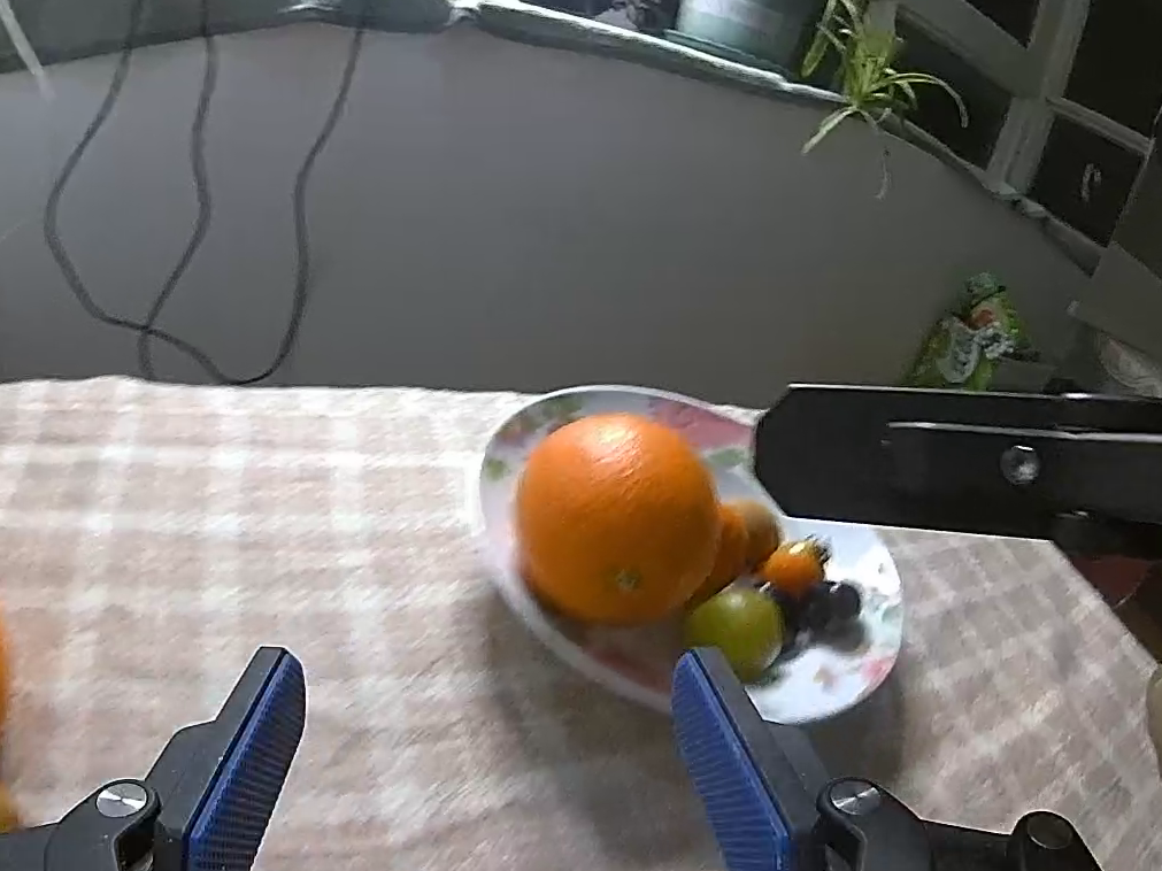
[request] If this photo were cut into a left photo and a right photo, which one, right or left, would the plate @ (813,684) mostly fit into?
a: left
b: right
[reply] b
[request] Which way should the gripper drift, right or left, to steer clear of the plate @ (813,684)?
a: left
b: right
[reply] a
